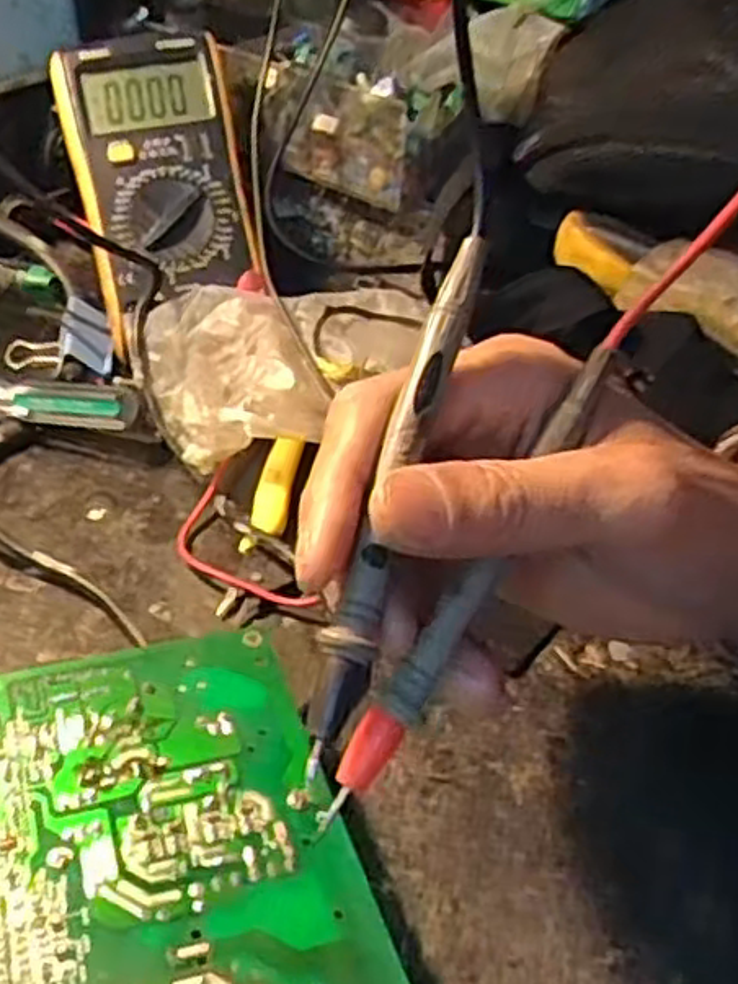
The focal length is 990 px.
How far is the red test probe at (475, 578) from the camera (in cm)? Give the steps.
Edges: (611, 367), (317, 834)
True size ≈ 13.5 cm
Size in pixels = √((611 − 317)² + (834 − 367)²) = 552 px
Depth = focal length × true size / size in pixels = 990 × 13.5 / 552 = 24.2 cm
